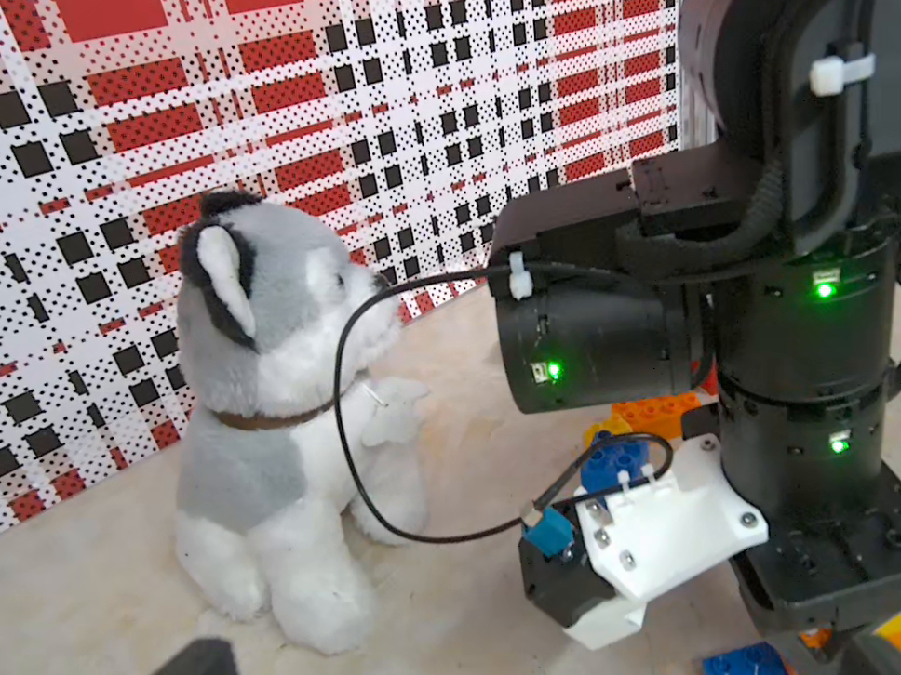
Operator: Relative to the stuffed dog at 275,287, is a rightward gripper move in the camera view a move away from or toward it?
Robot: Away from
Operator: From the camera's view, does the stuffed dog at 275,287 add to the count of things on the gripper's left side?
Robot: Yes
